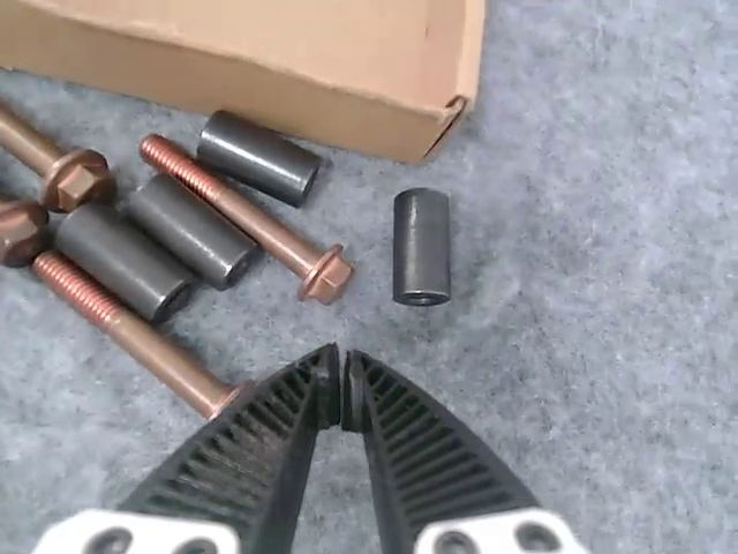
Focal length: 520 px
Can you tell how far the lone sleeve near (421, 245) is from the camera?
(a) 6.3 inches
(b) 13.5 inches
a
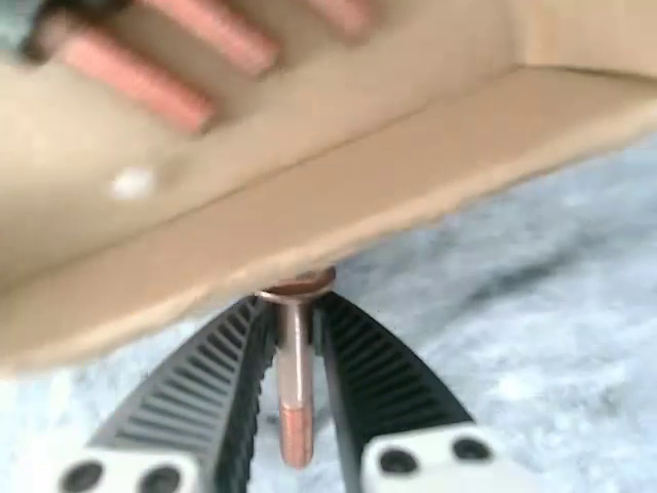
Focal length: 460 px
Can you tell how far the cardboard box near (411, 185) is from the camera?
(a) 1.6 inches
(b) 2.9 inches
b
